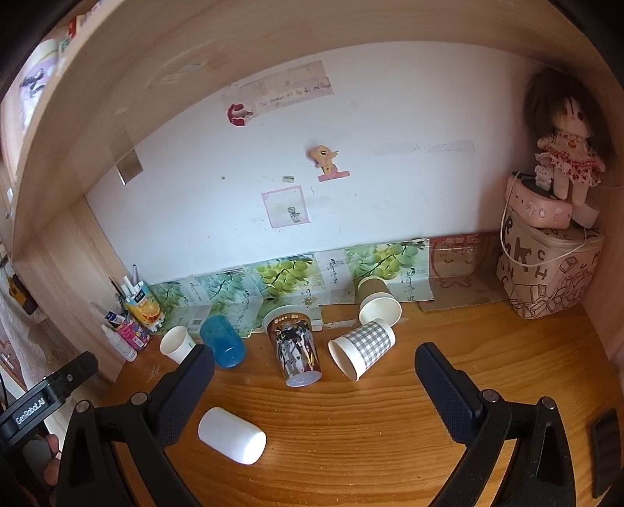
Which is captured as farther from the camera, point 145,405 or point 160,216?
point 160,216

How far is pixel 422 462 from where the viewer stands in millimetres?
213

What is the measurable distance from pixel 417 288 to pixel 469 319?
124 millimetres

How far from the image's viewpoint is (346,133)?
12.17 inches

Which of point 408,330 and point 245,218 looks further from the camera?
point 245,218

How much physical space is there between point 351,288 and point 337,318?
0.079 metres

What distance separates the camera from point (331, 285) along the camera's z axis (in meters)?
0.499

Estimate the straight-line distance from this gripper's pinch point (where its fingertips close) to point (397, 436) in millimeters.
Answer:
243

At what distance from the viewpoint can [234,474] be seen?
9.98 inches

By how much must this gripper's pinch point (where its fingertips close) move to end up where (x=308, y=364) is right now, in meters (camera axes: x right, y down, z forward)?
(-0.011, 0.091, 0.200)

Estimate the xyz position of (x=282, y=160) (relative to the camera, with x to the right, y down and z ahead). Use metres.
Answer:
(-0.052, -0.181, 0.349)

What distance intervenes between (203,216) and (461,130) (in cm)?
48.6

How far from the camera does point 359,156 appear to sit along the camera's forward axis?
32.9 centimetres

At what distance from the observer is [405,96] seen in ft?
0.842

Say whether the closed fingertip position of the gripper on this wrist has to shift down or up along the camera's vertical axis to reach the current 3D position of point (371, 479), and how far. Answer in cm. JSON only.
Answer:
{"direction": "down", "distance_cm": 22.1}

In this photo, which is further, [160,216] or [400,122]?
[160,216]

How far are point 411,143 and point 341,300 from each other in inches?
12.62

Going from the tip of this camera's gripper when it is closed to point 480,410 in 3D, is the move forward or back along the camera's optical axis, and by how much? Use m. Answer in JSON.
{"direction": "back", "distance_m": 0.072}

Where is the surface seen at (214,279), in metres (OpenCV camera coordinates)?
(-0.238, 0.011, 0.533)

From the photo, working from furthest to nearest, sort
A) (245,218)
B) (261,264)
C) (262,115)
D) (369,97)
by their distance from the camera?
1. (261,264)
2. (245,218)
3. (262,115)
4. (369,97)

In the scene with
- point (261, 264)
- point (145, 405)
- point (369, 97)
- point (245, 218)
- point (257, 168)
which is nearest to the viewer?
point (145, 405)

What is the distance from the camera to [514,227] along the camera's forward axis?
0.291 metres

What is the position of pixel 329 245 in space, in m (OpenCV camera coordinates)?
(0.025, -0.055, 0.440)

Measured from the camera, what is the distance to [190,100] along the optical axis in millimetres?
281

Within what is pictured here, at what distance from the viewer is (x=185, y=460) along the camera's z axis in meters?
0.275

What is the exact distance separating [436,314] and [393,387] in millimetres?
156

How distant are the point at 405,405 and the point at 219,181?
468 mm
